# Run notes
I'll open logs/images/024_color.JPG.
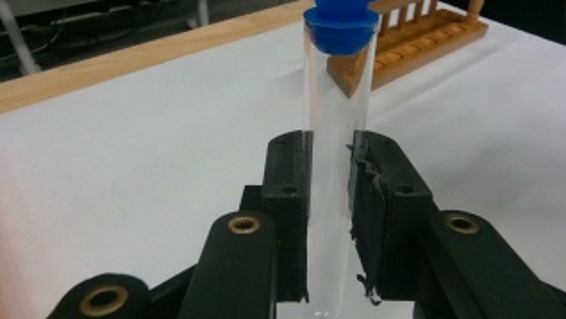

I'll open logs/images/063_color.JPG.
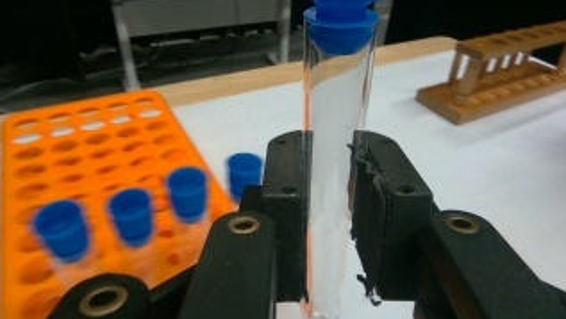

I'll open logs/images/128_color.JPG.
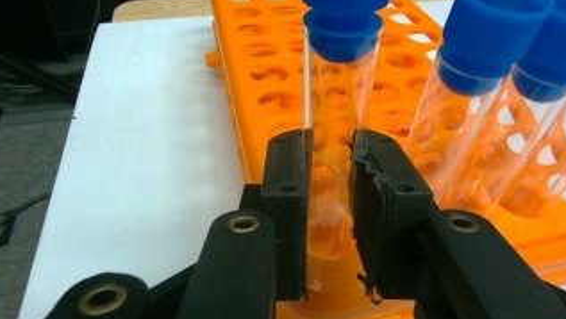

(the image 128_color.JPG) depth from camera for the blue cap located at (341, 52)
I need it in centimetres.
6.6
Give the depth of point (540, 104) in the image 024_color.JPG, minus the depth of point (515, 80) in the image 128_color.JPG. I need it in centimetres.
27.7
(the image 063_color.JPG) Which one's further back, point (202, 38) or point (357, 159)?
point (202, 38)
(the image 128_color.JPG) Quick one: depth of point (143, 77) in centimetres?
26.1
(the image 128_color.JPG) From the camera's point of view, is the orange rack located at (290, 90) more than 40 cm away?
nope
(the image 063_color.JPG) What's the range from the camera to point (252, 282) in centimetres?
5.9
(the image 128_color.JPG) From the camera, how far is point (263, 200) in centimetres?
7.5
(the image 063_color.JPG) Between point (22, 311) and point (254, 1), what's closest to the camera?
point (22, 311)
